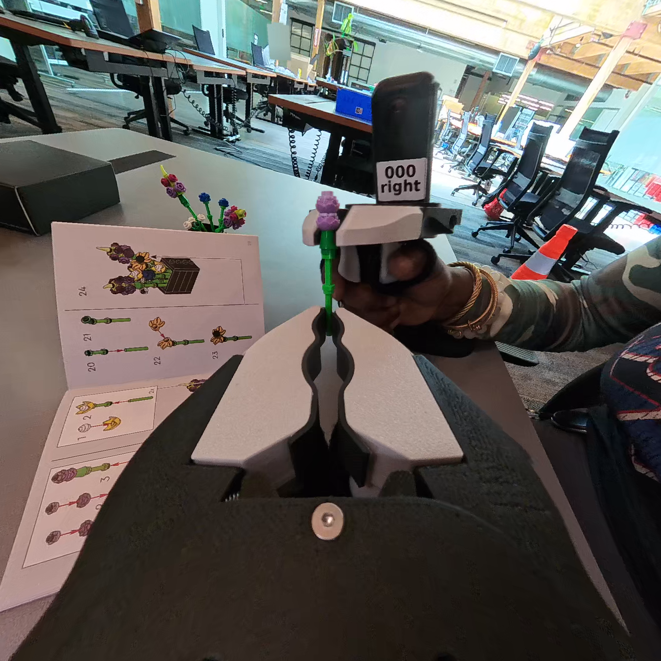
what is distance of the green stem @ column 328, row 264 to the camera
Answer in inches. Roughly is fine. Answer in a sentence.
In camera coordinates, the green stem @ column 328, row 264 has a depth of 5 in.
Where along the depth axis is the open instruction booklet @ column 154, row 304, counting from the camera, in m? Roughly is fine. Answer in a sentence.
In camera coordinates, the open instruction booklet @ column 154, row 304 has a depth of 0.18 m.
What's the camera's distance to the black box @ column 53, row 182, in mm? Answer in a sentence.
The camera is separated from the black box @ column 53, row 182 by 275 mm.
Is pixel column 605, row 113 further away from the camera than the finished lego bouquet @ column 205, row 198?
yes
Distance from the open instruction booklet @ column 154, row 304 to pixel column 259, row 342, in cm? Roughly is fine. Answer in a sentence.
Between pixel column 259, row 342 and the open instruction booklet @ column 154, row 304, the distance is 12 cm.
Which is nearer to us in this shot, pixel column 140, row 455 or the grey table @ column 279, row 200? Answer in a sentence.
Between pixel column 140, row 455 and the grey table @ column 279, row 200, the one closer to the camera is pixel column 140, row 455.
